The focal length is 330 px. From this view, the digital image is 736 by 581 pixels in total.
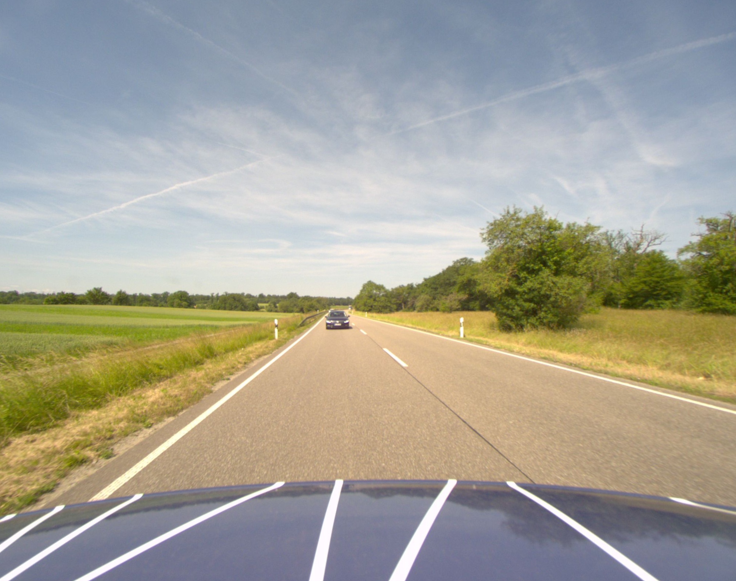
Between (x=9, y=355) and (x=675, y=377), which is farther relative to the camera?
(x=9, y=355)

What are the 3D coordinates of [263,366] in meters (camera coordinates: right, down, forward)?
(-3.19, 2.30, 9.69)

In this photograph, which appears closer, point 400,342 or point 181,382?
point 181,382

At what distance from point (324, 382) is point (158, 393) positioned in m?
3.64

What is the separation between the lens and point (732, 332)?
57.6ft

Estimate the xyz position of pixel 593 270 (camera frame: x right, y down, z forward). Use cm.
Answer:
(1323, -112, 2130)

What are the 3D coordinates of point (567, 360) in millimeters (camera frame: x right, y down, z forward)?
(6008, 2189, 10693)

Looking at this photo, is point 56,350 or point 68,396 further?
point 56,350

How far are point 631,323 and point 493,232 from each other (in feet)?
36.2

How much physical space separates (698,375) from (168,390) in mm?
11864

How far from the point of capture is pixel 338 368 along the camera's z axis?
30.0 ft

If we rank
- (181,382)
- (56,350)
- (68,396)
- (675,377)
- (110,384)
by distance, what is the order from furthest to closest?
1. (56,350)
2. (675,377)
3. (181,382)
4. (110,384)
5. (68,396)

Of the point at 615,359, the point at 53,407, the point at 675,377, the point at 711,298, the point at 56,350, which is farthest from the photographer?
the point at 711,298

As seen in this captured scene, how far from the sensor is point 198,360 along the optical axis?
405 inches

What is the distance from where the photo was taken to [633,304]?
62606 millimetres

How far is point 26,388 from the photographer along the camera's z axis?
502cm

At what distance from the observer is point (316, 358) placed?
36.8ft

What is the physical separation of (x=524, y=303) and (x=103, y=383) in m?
22.6

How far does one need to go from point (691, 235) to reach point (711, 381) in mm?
45590

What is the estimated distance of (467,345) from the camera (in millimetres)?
14854

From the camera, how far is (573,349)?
12796mm

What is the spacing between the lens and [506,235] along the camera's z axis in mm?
24295

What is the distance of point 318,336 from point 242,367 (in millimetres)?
10957
